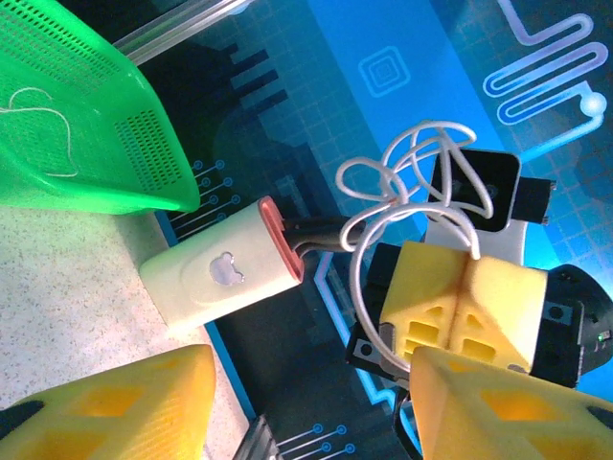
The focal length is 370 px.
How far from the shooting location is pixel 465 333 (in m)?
0.12

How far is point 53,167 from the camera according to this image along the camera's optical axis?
17.63 inches

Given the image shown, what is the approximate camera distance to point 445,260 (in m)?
0.12

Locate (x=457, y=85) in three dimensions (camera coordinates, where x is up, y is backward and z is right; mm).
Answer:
(250, -645, 263)

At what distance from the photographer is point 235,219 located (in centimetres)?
51.1

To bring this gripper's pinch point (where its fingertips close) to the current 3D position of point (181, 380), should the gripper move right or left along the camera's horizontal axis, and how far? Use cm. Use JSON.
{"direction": "left", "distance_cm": 2.6}

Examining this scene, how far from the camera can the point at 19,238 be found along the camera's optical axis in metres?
0.36

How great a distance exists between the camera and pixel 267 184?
692 mm

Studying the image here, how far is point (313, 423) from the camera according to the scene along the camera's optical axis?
0.68 metres

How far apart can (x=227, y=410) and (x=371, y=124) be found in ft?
1.76

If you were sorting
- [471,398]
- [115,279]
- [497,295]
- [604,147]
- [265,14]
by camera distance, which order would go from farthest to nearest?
[265,14] → [604,147] → [115,279] → [497,295] → [471,398]

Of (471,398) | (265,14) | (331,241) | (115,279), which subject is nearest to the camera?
(471,398)

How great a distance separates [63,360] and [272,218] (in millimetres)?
298

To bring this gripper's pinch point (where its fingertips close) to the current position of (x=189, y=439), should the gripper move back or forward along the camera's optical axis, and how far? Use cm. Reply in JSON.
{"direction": "back", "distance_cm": 1.7}

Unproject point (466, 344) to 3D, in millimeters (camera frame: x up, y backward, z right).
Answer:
(-38, -123, 53)

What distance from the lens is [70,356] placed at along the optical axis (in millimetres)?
360

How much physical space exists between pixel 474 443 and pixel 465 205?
15.4 cm

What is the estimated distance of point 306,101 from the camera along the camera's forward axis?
683 mm

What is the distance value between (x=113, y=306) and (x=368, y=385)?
1.467ft

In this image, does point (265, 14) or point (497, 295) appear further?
point (265, 14)

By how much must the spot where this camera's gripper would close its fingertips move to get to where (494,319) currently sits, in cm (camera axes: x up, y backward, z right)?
(0.7, -1.9, 5.6)

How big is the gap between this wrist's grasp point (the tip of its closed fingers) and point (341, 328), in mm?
598

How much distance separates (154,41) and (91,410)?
0.78 meters

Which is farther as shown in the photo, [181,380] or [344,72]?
[344,72]

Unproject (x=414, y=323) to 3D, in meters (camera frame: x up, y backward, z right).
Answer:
(-0.034, -0.134, 0.039)

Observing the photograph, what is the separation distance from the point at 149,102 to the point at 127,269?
11.38 inches

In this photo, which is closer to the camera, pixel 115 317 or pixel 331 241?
pixel 115 317
